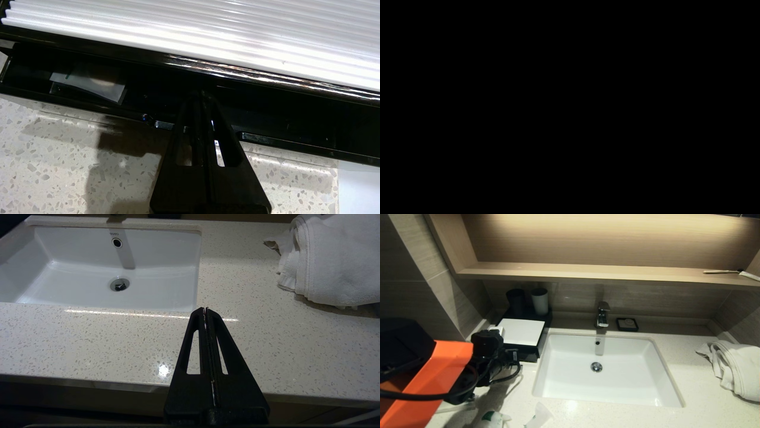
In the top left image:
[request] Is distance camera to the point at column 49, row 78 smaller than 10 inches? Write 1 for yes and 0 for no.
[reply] 1
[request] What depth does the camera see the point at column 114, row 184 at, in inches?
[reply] 5.7 inches.
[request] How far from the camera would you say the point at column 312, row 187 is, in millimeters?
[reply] 154 millimeters.
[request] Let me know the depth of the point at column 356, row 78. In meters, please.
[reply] 0.102 meters.
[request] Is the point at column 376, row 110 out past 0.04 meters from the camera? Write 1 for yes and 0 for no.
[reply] 1
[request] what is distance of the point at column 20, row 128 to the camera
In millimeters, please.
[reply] 151 millimeters.
